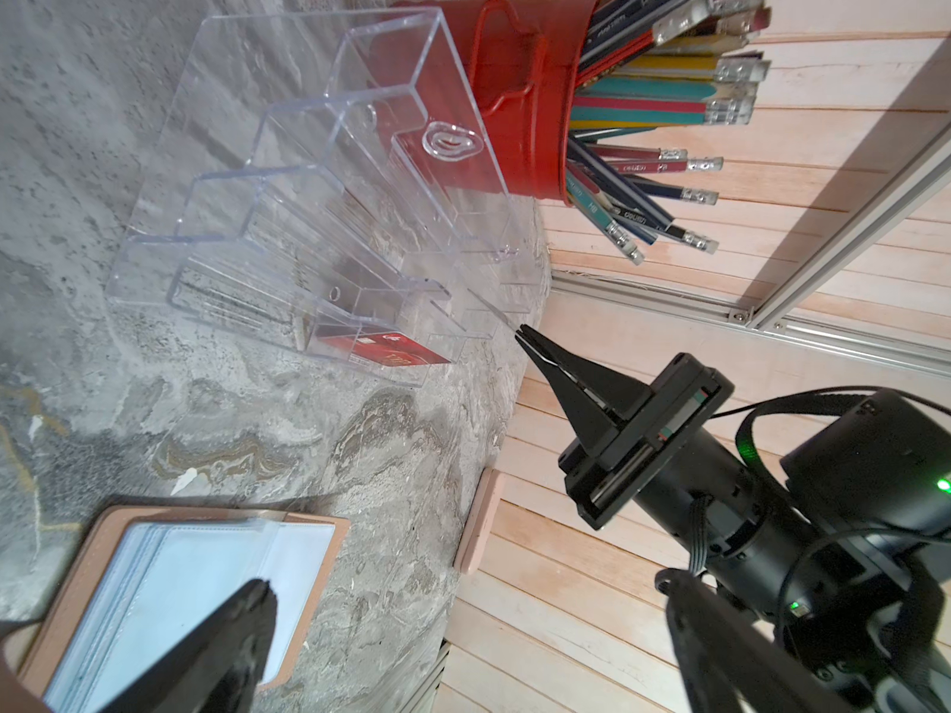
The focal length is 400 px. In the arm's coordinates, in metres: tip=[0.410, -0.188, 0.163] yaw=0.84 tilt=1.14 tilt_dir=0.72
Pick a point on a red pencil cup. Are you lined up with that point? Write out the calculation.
Red pencil cup: pixel (517, 40)
Spot straight below the gripper: (91, 421)
Offset right in the picture ≈ 0.175 m
Offset up in the picture ≈ 0.113 m
Picture right, in the arm's axes = (cos(yaw), sin(yaw)) = (cos(0.84), sin(0.84)) = (0.667, 0.745)
Picture up, in the arm's axes = (-sin(yaw), cos(yaw)) = (-0.745, 0.667)
Move = offset right × picture right + offset up × picture up = 0.175 × (0.667, 0.745) + 0.113 × (-0.745, 0.667) = (0.033, 0.206) m
Goal = tip + move = (0.410, -0.188) + (0.033, 0.206) = (0.443, 0.018) m
Distance to move = √(0.033² + 0.206²) = 0.209 m
Lined up (within 0.02 m)? 0.209 ≥ 0.02, so no
